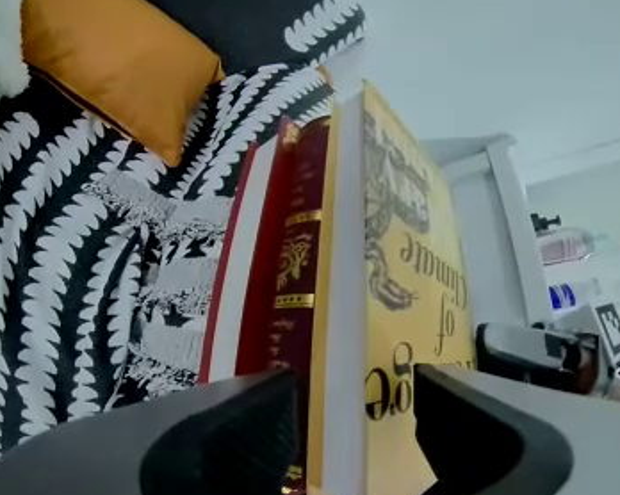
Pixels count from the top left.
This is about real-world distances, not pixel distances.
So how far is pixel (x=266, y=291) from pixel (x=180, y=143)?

0.28 meters

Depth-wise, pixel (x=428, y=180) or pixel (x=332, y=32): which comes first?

pixel (x=428, y=180)

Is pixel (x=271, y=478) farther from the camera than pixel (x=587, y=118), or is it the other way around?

pixel (x=587, y=118)

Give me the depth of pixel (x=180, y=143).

0.33 meters

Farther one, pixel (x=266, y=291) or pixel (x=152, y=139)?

pixel (x=152, y=139)

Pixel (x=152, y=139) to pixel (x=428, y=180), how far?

0.32 meters

